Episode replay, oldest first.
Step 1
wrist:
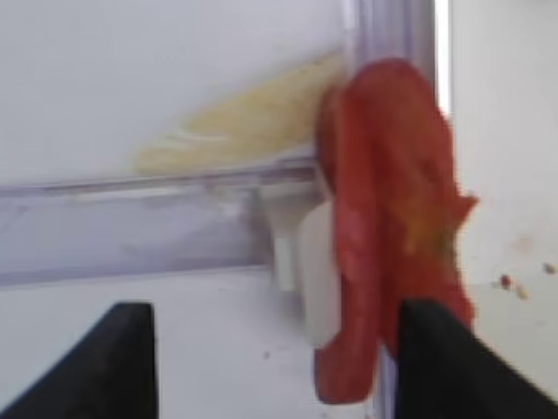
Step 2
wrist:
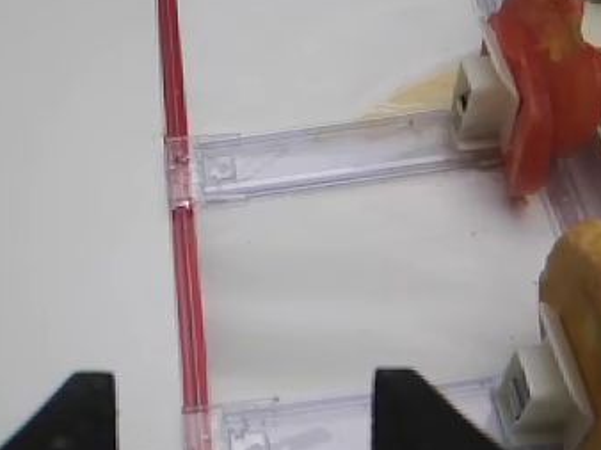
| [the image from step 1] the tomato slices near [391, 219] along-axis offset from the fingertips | 0.100 m. |
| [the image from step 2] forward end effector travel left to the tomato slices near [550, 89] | 0.253 m. |
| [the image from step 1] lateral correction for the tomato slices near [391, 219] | Right. |
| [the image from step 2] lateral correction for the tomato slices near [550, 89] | Right. |
